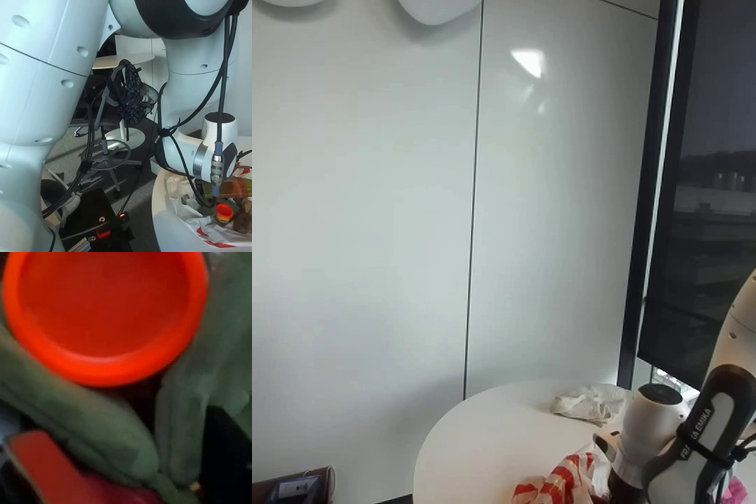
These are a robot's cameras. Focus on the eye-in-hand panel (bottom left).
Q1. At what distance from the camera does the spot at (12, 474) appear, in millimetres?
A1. About 116 millimetres

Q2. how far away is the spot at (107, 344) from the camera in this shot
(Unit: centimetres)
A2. About 14.1 centimetres

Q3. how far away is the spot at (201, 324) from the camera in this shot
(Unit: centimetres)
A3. About 14.1 centimetres

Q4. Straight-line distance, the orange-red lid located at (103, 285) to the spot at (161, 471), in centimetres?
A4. About 4.7 centimetres

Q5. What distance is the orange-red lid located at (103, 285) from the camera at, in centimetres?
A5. About 14.0 centimetres

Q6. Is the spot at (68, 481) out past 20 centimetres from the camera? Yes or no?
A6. No

